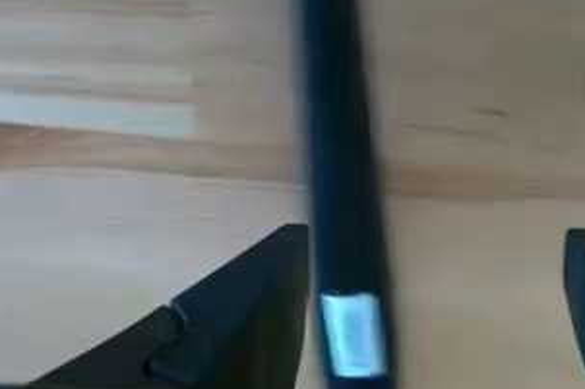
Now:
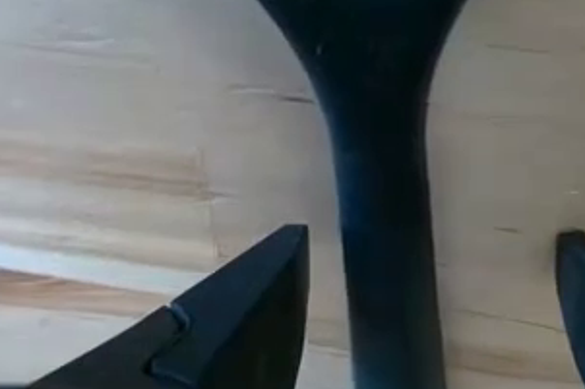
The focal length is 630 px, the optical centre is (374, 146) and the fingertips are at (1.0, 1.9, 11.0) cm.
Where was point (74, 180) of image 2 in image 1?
[77, 11]
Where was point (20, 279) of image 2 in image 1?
[16, 133]
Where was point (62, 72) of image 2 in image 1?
out of view
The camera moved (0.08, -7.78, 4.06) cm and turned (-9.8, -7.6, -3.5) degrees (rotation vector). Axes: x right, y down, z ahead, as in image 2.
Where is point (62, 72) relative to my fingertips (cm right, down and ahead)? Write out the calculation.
Same point in image 1: out of view, so can't triangulate
Depth ≈ 10.6 cm
Right of the camera = (x − centre x) × depth / focal length = (62 − 374) × 10.6 / 630 = -5.2 cm
Down from the camera = (y − centre y) × depth / focal length = (72 − 146) × 10.6 / 630 = -1.2 cm
Offset = (right, down, depth) − fingertips = (-5.2, -1.2, 10.6) − (1.0, 1.9, 11.0) = (-6.2, -3.1, -0.4) cm
Between the fingers? no
